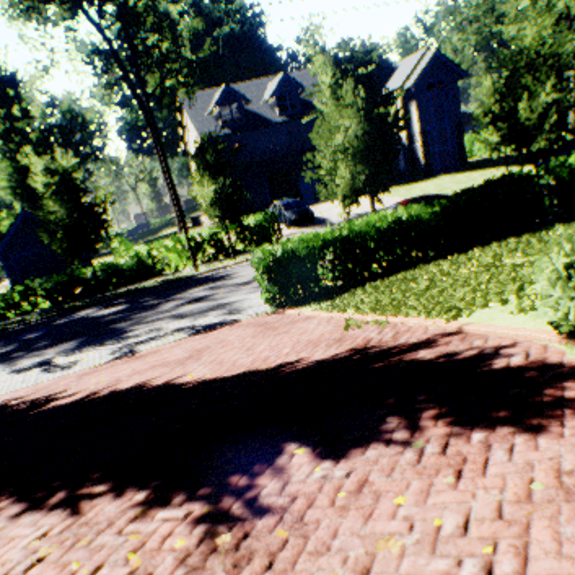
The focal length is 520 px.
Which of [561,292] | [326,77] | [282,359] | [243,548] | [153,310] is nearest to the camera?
[243,548]

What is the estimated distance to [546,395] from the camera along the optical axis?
449 cm

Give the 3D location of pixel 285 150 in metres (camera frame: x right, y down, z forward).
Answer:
(-0.13, -11.24, 47.10)

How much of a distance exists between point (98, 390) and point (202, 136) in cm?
1914

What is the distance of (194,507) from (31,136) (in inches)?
2627

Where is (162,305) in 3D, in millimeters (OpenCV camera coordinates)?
(-4969, 842, 20829)

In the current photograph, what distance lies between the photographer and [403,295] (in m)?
11.3

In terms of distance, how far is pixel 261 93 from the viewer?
4926cm

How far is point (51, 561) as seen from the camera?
3.77 metres

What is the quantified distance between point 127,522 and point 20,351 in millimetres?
16710

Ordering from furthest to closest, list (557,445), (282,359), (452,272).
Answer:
(452,272) > (282,359) > (557,445)

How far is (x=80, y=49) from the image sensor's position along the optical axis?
83790 mm

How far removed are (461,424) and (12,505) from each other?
4553mm

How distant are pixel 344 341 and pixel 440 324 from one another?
1.59m

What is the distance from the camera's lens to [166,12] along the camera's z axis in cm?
8117

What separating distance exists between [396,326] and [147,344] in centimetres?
879

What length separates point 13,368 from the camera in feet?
52.2

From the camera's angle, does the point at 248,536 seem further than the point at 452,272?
No

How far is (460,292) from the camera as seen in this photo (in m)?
9.65

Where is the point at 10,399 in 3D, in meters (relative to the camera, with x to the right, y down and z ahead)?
(-6.60, 2.73, 12.17)

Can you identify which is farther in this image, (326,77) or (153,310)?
(153,310)

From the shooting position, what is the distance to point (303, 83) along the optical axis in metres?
50.5

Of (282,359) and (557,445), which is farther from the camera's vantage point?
(282,359)
